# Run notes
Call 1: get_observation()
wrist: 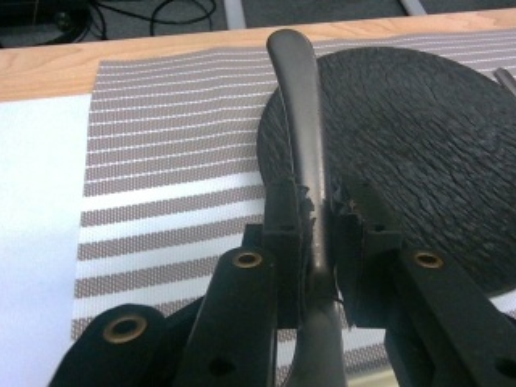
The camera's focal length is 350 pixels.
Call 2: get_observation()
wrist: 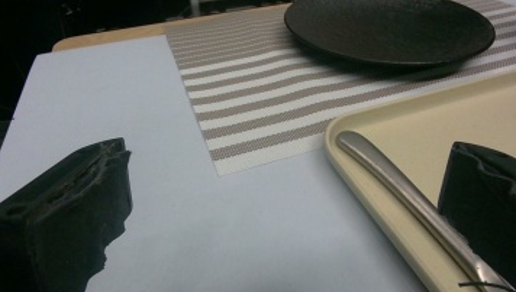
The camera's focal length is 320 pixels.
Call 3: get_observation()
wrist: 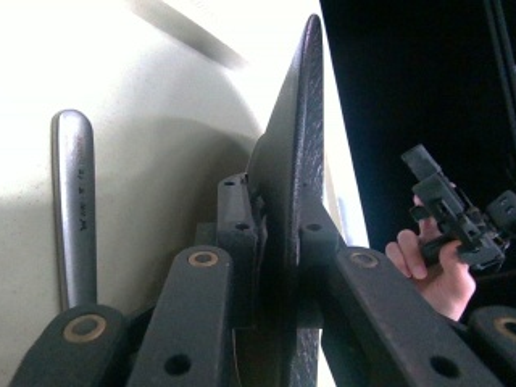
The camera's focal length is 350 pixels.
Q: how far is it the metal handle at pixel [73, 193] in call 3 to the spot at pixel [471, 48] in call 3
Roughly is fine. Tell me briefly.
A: Best guess: 50 inches.
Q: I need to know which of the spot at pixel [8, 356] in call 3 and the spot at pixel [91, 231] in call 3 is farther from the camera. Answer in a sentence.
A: It's the spot at pixel [91, 231] in call 3.
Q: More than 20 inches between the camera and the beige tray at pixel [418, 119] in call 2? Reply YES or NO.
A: NO
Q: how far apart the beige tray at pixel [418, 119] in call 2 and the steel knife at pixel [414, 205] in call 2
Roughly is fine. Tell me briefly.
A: About 3 inches apart.
